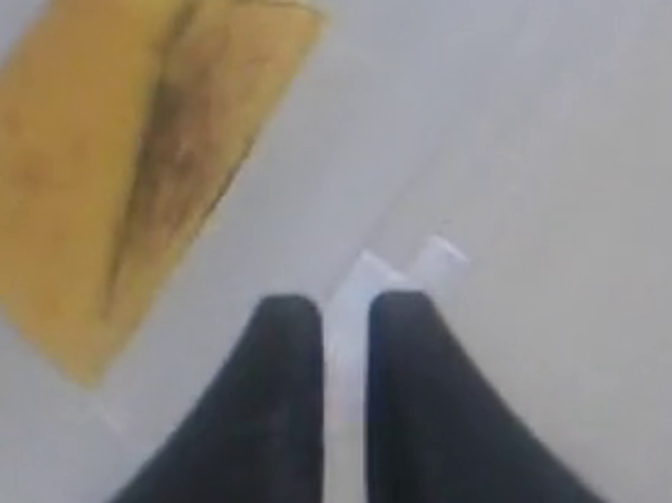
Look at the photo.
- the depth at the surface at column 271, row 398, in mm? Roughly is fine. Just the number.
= 104
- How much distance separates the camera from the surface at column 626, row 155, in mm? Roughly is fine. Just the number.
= 352
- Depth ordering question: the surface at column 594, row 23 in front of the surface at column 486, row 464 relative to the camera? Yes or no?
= No
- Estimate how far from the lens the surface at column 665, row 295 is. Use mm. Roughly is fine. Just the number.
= 340
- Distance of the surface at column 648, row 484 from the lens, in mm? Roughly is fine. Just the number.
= 329
